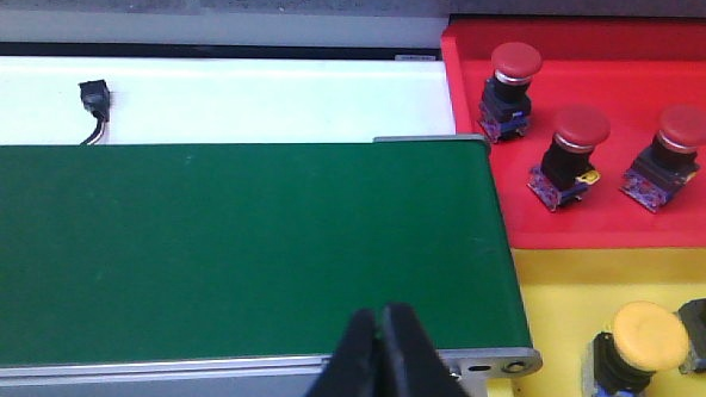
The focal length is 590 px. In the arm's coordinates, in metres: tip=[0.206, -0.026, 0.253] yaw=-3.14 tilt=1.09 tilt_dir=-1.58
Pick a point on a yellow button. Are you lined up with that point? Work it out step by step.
Yellow button: pixel (650, 336)
Spot straight below the gripper: below the image
Offset right in the image ≈ 0.133 m
Offset up in the image ≈ 0.089 m
Image right, in the arm's axes = (cos(yaw), sin(yaw)) = (cos(-3.14), sin(-3.14)) = (-1.000, -0.002)
Image up, in the arm's axes = (-sin(yaw), cos(yaw)) = (0.002, -1.000)
Move = offset right × image right + offset up × image up = 0.133 × (-1.000, -0.002) + 0.089 × (0.002, -1.000) = (-0.133, -0.089) m
Target = tip + move = (0.206, -0.026) + (-0.133, -0.089) = (0.073, -0.115) m
Distance to move = √((-0.133)² + (-0.089)²) = 0.160 m
Lined up (within 0.02 m)? 0.160 ≥ 0.02, so no
